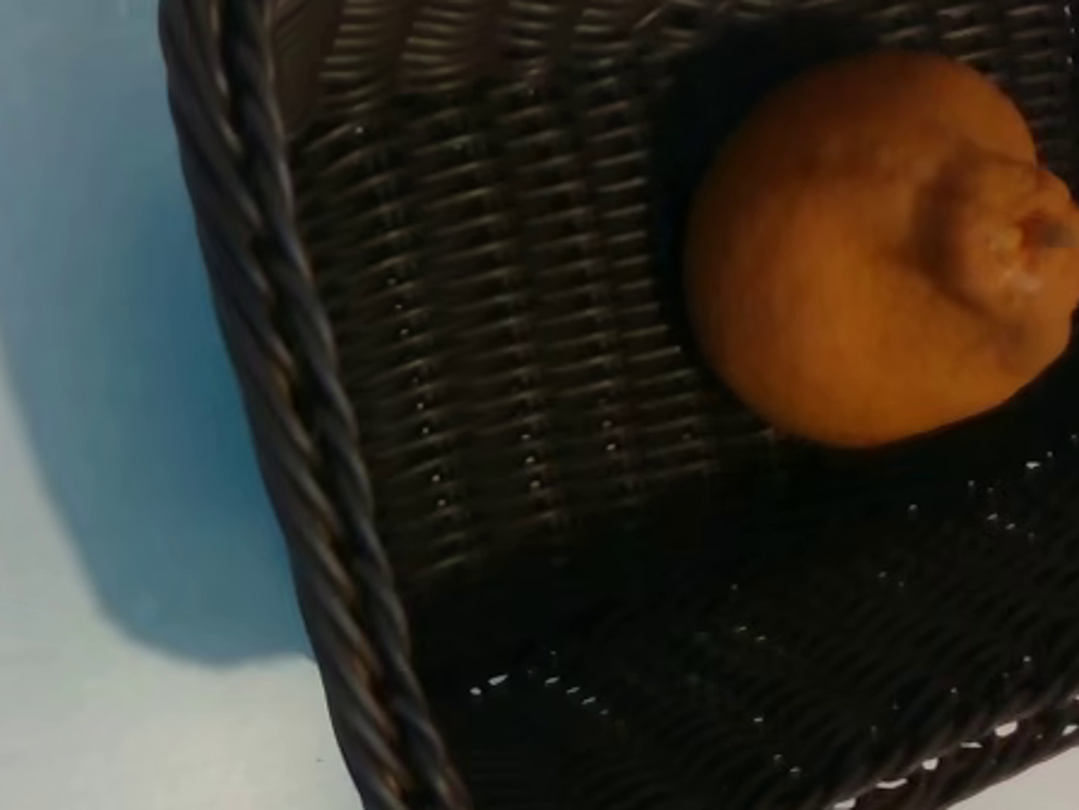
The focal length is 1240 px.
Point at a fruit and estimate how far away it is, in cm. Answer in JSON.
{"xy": [885, 241], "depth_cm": 27.8}
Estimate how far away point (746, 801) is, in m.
0.259
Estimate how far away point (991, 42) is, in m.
0.342
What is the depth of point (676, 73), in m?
0.310
